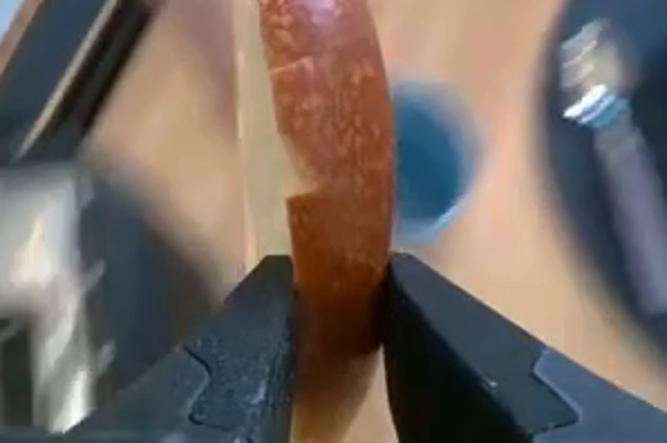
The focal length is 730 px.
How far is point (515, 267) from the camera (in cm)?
39.7
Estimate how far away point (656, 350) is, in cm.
37.0
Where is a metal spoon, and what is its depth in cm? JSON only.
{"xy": [596, 61], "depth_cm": 43.3}
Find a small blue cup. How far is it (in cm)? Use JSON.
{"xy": [435, 148], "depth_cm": 36.3}
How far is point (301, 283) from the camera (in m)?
0.095
